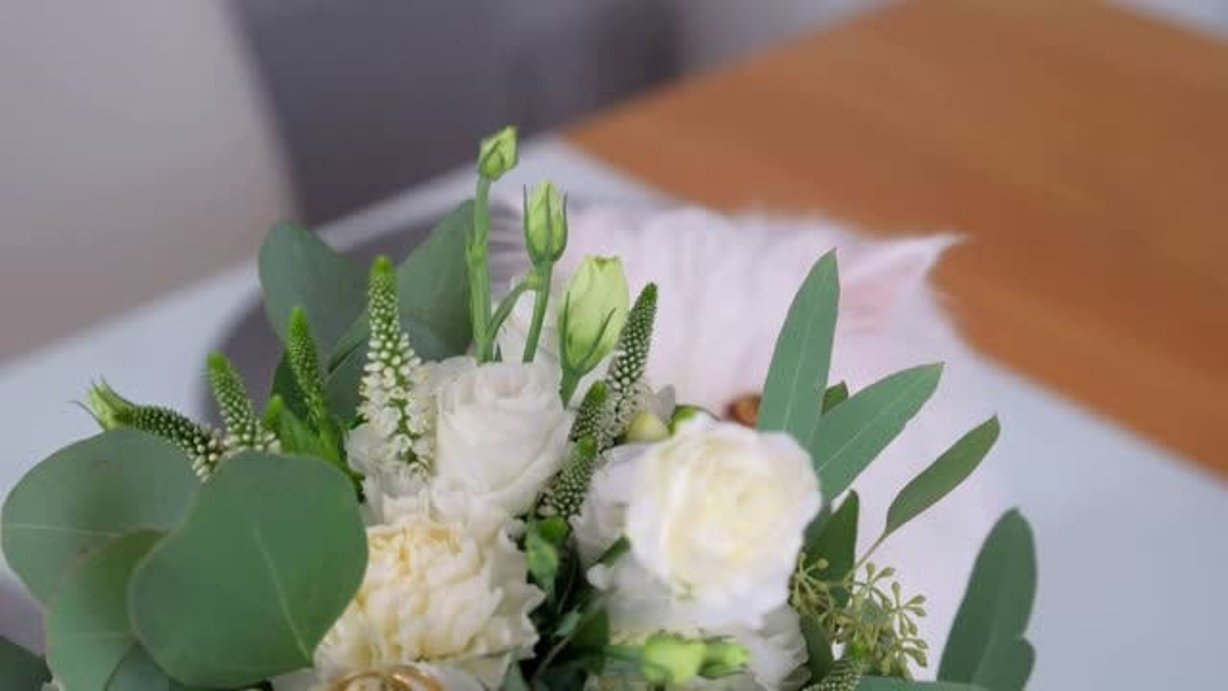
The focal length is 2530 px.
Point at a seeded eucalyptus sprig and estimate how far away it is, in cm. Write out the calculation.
Position in the image: (864, 617)
Edge pixels: (797, 572), (927, 657)
Size in the image = √((927 − 797)² + (657 − 572)²) = 155 px
True size ≈ 4.8 cm
Depth = focal length × true size / size in the image = 2530 × 4.8 / 155 = 78.3 cm
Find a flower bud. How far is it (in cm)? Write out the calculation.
Position in the image: (591, 313)
Edge pixels: (576, 373), (607, 258)
Size in the image = √((607 − 576)² + (373 − 258)²) = 119 px
True size ≈ 3.6 cm
Depth = focal length × true size / size in the image = 2530 × 3.6 / 119 = 76.5 cm
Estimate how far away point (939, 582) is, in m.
1.107
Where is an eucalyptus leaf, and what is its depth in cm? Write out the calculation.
Position in the image: (802, 356)
Edge pixels: (785, 430), (827, 254)
Size in the image = √((827 − 785)² + (430 − 254)²) = 181 px
True size ≈ 5.5 cm
Depth = focal length × true size / size in the image = 2530 × 5.5 / 181 = 76.9 cm
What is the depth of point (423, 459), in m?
0.763
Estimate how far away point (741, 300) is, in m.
1.169
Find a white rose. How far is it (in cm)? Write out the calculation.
Position in the image: (722, 517)
Edge pixels: (716, 423), (730, 622)
Size in the image = √((730 − 716)² + (622 − 423)²) = 199 px
True size ≈ 5.3 cm
Depth = focal length × true size / size in the image = 2530 × 5.3 / 199 = 67.4 cm
